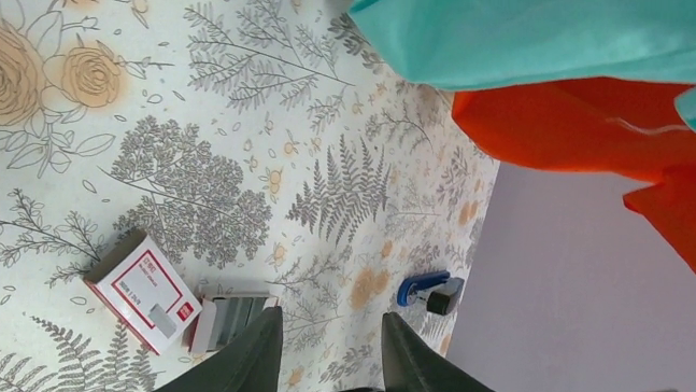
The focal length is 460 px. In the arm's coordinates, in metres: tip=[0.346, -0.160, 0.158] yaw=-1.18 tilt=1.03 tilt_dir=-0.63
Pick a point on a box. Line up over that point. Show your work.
Box: at (136, 281)
Where the gripper would land: (85, 224)
Offset right in the picture ≈ 0.014 m
Offset up in the picture ≈ -0.034 m
Picture right, in the arm's axes = (cos(yaw), sin(yaw)) = (cos(-1.18), sin(-1.18)) = (0.381, -0.925)
Picture up, in the arm's axes = (-sin(yaw), cos(yaw)) = (0.925, 0.381)
Move = offset right × picture right + offset up × picture up = 0.014 × (0.381, -0.925) + (-0.034) × (0.925, 0.381) = (-0.026, -0.026) m
New position = tip + move = (0.346, -0.160) + (-0.026, -0.026) = (0.320, -0.186) m
Distance to move = √((-0.026)² + (-0.026)²) = 0.037 m
Lined up before moving (within 0.02 m)? 0.037 ≥ 0.02, so no
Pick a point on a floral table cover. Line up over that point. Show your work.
Floral table cover: at (201, 117)
Where the gripper would land: (85, 224)
Offset right in the picture ≈ 0.077 m
Offset up in the picture ≈ 0.044 m
Picture right, in the arm's axes = (cos(yaw), sin(yaw)) = (cos(-1.18), sin(-1.18)) = (0.381, -0.925)
Picture up, in the arm's axes = (-sin(yaw), cos(yaw)) = (0.925, 0.381)
Move = offset right × picture right + offset up × picture up = 0.077 × (0.381, -0.925) + 0.044 × (0.925, 0.381) = (0.070, -0.054) m
New position = tip + move = (0.346, -0.160) + (0.070, -0.054) = (0.416, -0.214) m
Distance to move = √(0.070² + (-0.054)²) = 0.088 m
Lined up before moving (within 0.02 m)? 0.088 ≥ 0.02, so no
